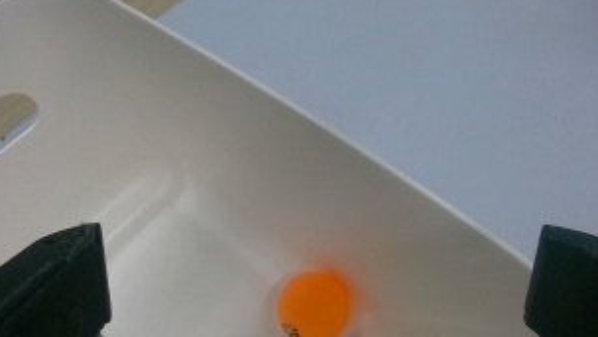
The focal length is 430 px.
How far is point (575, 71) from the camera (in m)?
0.337
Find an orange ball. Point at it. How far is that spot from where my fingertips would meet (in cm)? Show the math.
Where the fingertips would meet: at (315, 239), depth ≈ 11.4 cm
Orange ball: at (315, 298), depth ≈ 25.0 cm
Ahead = object depth − fingertip depth = 25.0 − 11.4 = 13.6 cm
Right of the fingertips ≈ 1.2 cm
Down from the fingertips ≈ 4.4 cm
Distance = √(ahead² + right² + down²) = √(13.6² + 1.2² + 4.4²) = 14.3 cm
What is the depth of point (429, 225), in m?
0.136
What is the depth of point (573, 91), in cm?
32.9
